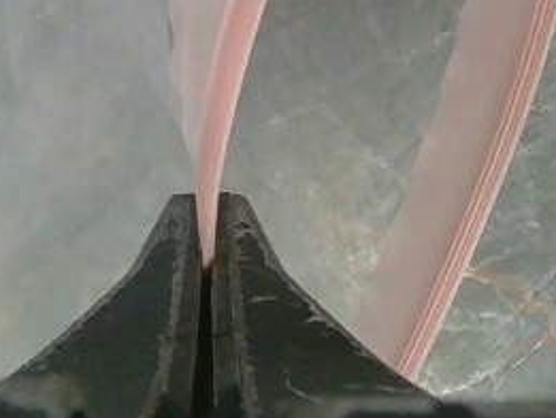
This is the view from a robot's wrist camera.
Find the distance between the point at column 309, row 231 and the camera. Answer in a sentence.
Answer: Looking through the camera, the point at column 309, row 231 is about 336mm away.
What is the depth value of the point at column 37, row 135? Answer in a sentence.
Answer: Measured from the camera, the point at column 37, row 135 is 315mm away.
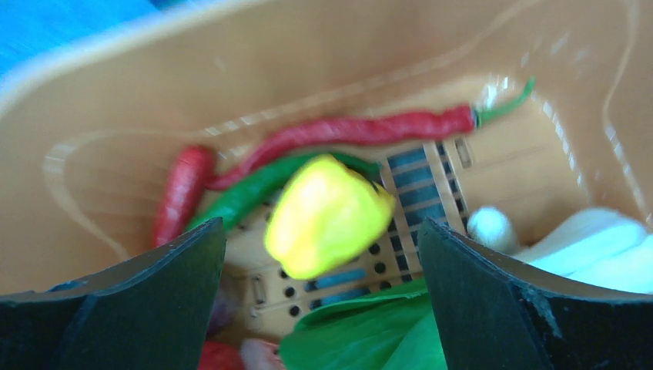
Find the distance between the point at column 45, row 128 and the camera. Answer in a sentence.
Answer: Looking through the camera, the point at column 45, row 128 is about 178mm away.
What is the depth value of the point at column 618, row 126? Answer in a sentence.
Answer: Measured from the camera, the point at column 618, row 126 is 216mm away.
